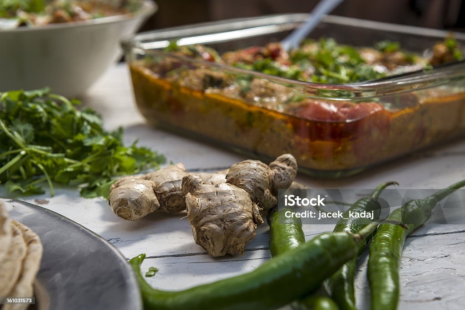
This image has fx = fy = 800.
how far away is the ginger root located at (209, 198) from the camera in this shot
The camera is 19.3 inches from the ginger root located at (209, 198).
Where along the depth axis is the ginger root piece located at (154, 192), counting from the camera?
I'd say 21.0 inches.
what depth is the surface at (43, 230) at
Approximately 18.2 inches.
